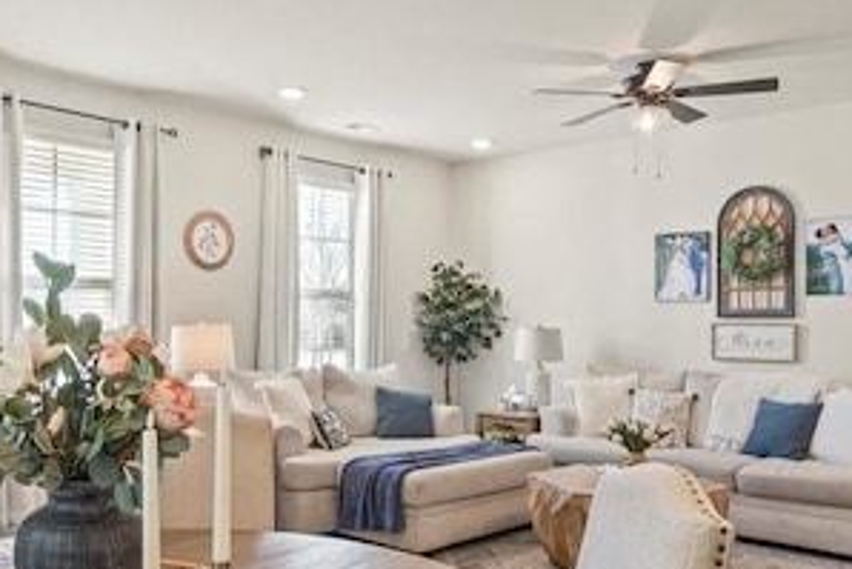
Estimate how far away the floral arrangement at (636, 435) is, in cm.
420.5
